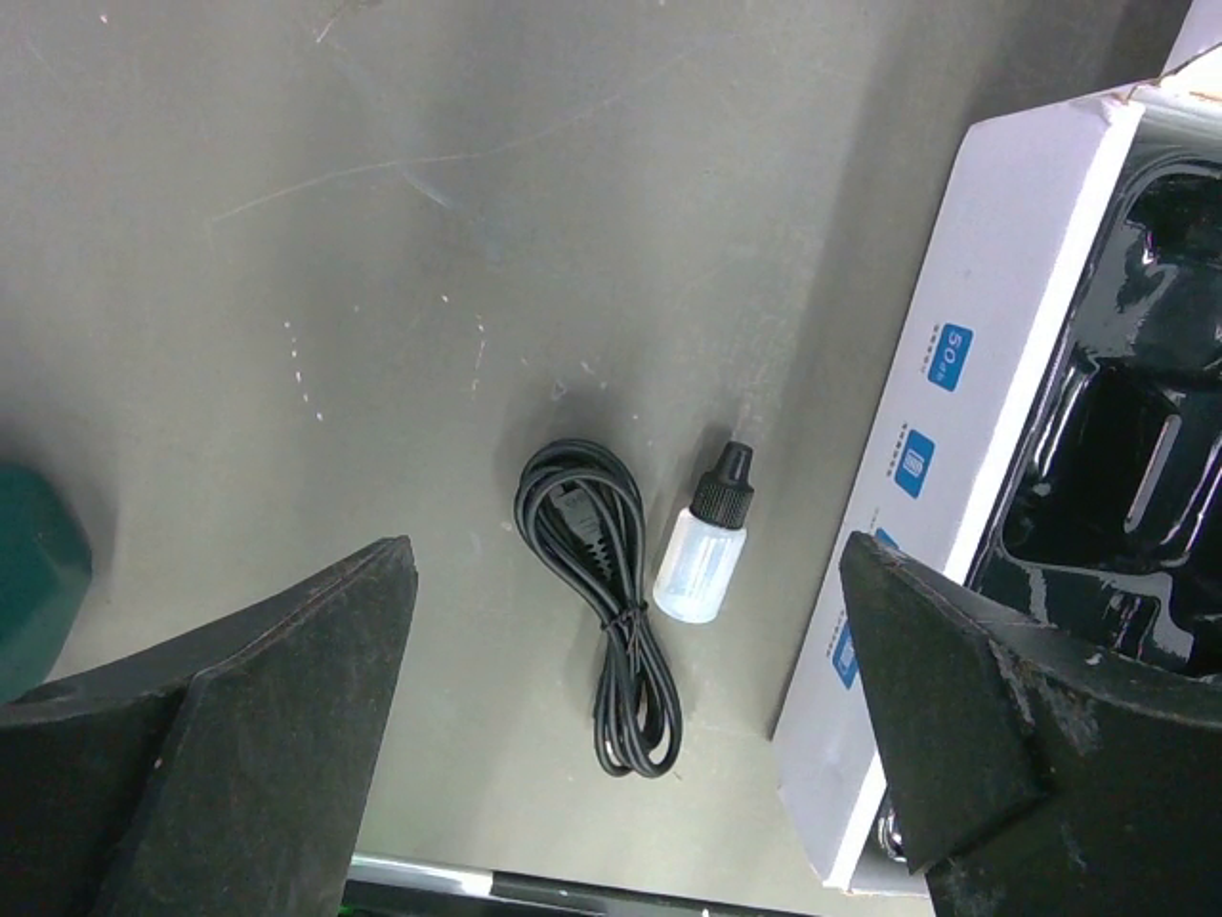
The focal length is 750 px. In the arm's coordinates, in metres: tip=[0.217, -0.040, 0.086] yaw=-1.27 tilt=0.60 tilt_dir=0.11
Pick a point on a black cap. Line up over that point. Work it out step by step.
Black cap: pixel (722, 491)
Where the gripper would land: (599, 468)
Error right in the image ≈ 0.035 m
Error up in the image ≈ -0.008 m
Image right, in the arm's axes = (cos(yaw), sin(yaw)) = (cos(-1.27), sin(-1.27)) = (0.296, -0.955)
Image up, in the arm's axes = (-sin(yaw), cos(yaw)) = (0.955, 0.296)
Move = error right × image right + error up × image up = 0.035 × (0.296, -0.955) + (-0.008) × (0.955, 0.296) = (0.003, -0.036) m
New position = tip + move = (0.217, -0.040) + (0.003, -0.036) = (0.220, -0.076) m
Distance to move = √(0.003² + (-0.036)²) = 0.036 m
Lined up before moving (within 0.02 m)? 0.036 ≥ 0.02, so no
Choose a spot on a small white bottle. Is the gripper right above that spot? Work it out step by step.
Small white bottle: pixel (711, 535)
Where the gripper would land: (599, 468)
Error right in the image ≈ 0.032 m
Error up in the image ≈ -0.021 m
Image right, in the arm's axes = (cos(yaw), sin(yaw)) = (cos(-1.27), sin(-1.27)) = (0.296, -0.955)
Image up, in the arm's axes = (-sin(yaw), cos(yaw)) = (0.955, 0.296)
Move = error right × image right + error up × image up = 0.032 × (0.296, -0.955) + (-0.021) × (0.955, 0.296) = (-0.011, -0.037) m
New position = tip + move = (0.217, -0.040) + (-0.011, -0.037) = (0.206, -0.077) m
Distance to move = √((-0.011)² + (-0.037)²) = 0.039 m
Lined up (within 0.02 m)? 0.039 ≥ 0.02, so no
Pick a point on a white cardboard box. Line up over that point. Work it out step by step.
White cardboard box: pixel (1033, 180)
Where the gripper would land: (599, 468)
Error right in the image ≈ 0.096 m
Error up in the image ≈ 0.073 m
Image right, in the arm's axes = (cos(yaw), sin(yaw)) = (cos(-1.27), sin(-1.27)) = (0.296, -0.955)
Image up, in the arm's axes = (-sin(yaw), cos(yaw)) = (0.955, 0.296)
Move = error right × image right + error up × image up = 0.096 × (0.296, -0.955) + 0.073 × (0.955, 0.296) = (0.098, -0.070) m
New position = tip + move = (0.217, -0.040) + (0.098, -0.070) = (0.315, -0.110) m
Distance to move = √(0.098² + (-0.070)²) = 0.120 m
Lined up before moving (within 0.02 m)? 0.120 ≥ 0.02, so no
